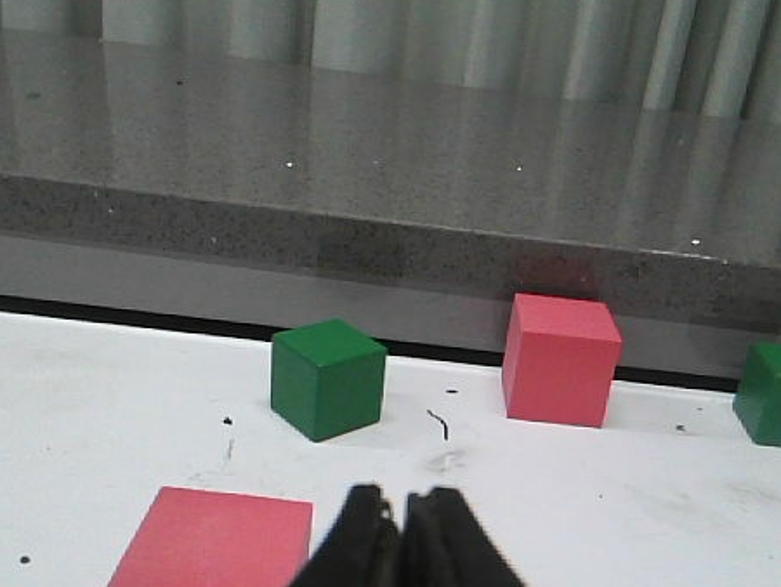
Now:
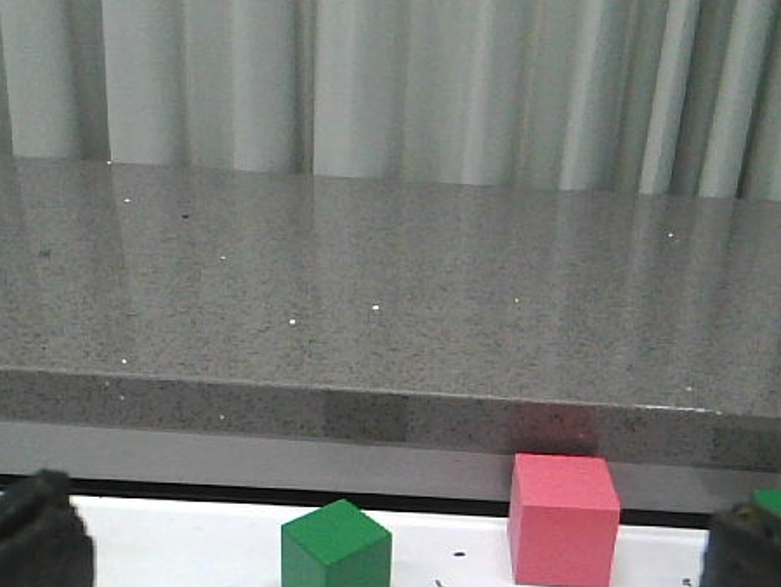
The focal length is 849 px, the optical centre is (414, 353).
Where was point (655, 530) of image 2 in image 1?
[649, 386]
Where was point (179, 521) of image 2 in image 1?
[164, 345]
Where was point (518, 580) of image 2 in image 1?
[510, 414]
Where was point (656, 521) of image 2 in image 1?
[651, 379]
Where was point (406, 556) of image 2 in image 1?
[398, 390]
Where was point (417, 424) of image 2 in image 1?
[416, 258]
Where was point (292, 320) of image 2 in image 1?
[289, 163]
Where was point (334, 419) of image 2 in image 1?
[330, 249]
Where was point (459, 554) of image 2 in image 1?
[451, 392]
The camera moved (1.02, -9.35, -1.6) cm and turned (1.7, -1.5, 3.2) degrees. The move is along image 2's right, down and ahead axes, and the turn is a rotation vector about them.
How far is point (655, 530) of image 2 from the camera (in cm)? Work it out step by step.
In image 1: (649, 386)
Lens distortion: small
Corrected for the turn = (649, 386) rotated by (-1.7, 1.5, -3.2) degrees = (676, 398)
Disparity in y = 398 − 530 = -132 px
Pixels from centre = 398 − 353 = 45 px
Depth = (focal length × move down − pixels from centre × move ahead) ÷ disparity = (849 × (-9.35) − 45 × (-1.6)) ÷ (-132) = (-7938.15 − (-72)) ÷ (-132) = -7866.15 ÷ (-132) = 59.6 cm
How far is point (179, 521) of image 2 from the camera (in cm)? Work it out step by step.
In image 1: (164, 345)
Lens distortion: small
Corrected for the turn = (164, 345) rotated by (-1.7, 1.5, -3.2) degrees = (189, 383)
Disparity in y = 383 − 521 = -138 px
Pixels from centre = 383 − 353 = 30 px
Depth = (focal length × move down − pixels from centre × move ahead) ÷ disparity = (849 × (-9.35) − 30 × (-1.6)) ÷ (-138) = (-7938.15 − (-48)) ÷ (-138) = -7890.15 ÷ (-138) = 57.2 cm
